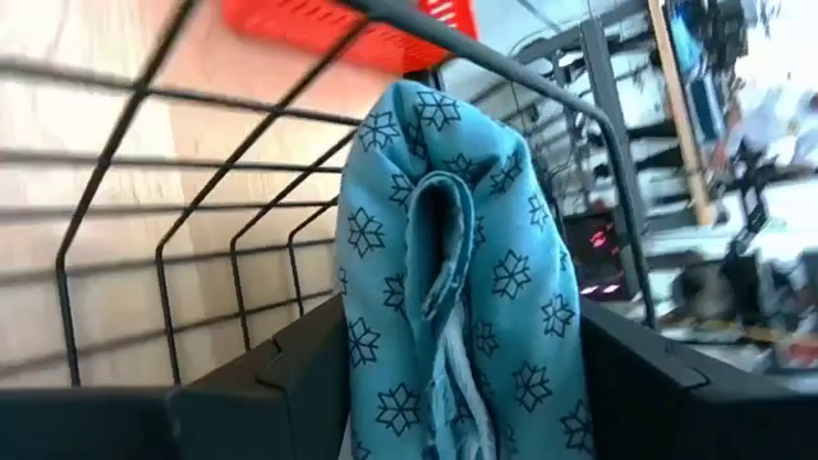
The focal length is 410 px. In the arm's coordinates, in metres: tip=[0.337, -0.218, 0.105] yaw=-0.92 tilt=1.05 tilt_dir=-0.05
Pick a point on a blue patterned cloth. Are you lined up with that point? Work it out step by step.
Blue patterned cloth: at (447, 257)
Spot straight below the gripper: (252, 334)
Error right in the picture ≈ -0.026 m, after correcting for the viewing angle (in raw pixels, the point is right of the landing spot)
Error up in the picture ≈ 0.002 m
Picture right, in the arm's axes = (cos(yaw), sin(yaw)) = (cos(-0.92), sin(-0.92)) = (0.606, -0.796)
Picture up, in the arm's axes = (-sin(yaw), cos(yaw)) = (0.796, 0.606)
Move = error right × picture right + error up × picture up = -0.026 × (0.606, -0.796) + 0.002 × (0.796, 0.606) = (-0.014, 0.022) m
Goal = tip + move = (0.337, -0.218) + (-0.014, 0.022) = (0.323, -0.196) m
Length of the move = √((-0.014)² + 0.022²) = 0.026 m
Lined up (within 0.02 m)? 0.026 ≥ 0.02, so no
